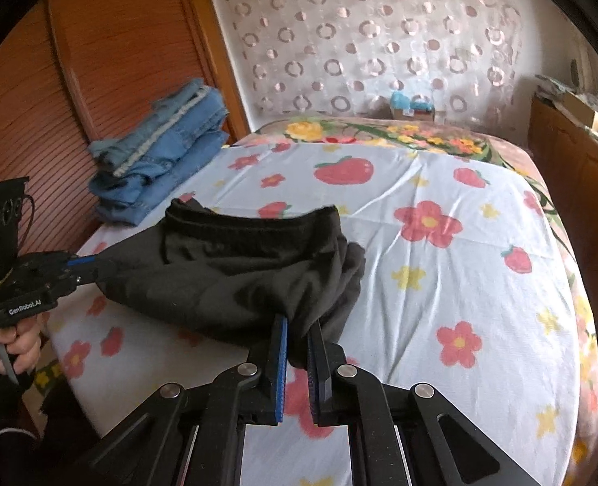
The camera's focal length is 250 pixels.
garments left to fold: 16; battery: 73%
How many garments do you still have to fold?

There are 16 garments left to fold.

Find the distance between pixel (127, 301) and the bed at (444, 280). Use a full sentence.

As the crow flies, pixel (127, 301) to the bed at (444, 280) is 25.4 centimetres.

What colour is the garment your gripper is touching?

It is a dark grey, almost black.

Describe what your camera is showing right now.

Two grippers hold a dark piece of clothing over a bed with a fruit and flower print sheet, with a pile of folded denim off to the left.

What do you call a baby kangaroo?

A baby kangaroo is called a joey.

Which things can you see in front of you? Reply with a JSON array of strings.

["dark garment", "stack of folded denim", "bed", "printed sheet", "gripper jaws", "second gripper", "hand", "wooden panels", "patterned curtain"]

